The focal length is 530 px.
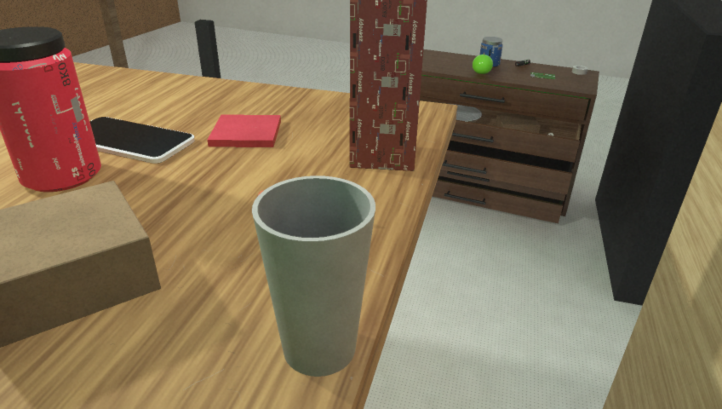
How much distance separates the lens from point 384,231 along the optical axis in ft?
1.596

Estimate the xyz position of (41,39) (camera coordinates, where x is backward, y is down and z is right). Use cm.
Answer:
(-47.7, -14.8, -28.7)

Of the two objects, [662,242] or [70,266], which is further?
[662,242]

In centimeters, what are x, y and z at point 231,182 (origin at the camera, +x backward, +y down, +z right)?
(-55.8, -2.3, -13.6)

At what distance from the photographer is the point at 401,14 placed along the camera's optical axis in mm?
500

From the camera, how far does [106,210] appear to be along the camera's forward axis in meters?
0.417

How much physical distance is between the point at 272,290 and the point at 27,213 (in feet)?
0.754

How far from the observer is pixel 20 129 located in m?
0.494

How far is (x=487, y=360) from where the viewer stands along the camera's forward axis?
1.420 m

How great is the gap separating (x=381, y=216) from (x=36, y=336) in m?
0.292

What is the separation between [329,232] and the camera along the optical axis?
0.348 metres

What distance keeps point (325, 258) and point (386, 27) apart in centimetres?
30.1

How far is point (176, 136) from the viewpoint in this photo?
0.634m

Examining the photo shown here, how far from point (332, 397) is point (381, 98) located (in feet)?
1.034

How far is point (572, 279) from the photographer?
171.2cm

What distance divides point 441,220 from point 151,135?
1473mm

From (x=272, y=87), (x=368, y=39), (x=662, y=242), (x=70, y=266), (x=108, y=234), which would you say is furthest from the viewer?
(x=662, y=242)

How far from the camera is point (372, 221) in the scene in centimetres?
29.8

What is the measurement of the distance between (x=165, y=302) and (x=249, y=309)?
6.4 cm

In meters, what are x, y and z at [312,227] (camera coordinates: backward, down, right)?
(-0.347, 0.015, -0.032)

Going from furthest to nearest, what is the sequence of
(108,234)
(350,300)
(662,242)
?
(662,242)
(108,234)
(350,300)

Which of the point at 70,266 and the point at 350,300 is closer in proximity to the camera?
the point at 350,300

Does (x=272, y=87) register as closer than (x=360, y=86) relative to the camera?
No
